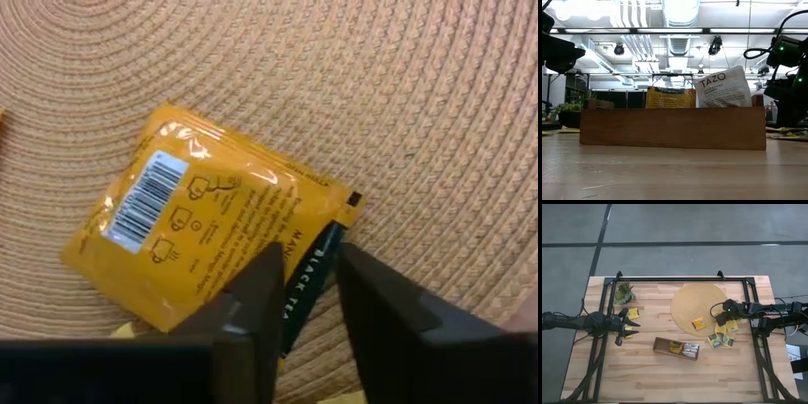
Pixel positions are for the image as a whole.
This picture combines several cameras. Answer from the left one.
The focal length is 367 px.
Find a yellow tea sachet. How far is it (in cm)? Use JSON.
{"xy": [208, 226], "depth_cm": 10.4}
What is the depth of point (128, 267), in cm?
10.5
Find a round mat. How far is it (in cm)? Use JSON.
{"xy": [430, 102], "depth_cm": 11.2}
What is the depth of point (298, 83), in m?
0.119
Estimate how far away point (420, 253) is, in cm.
10.6
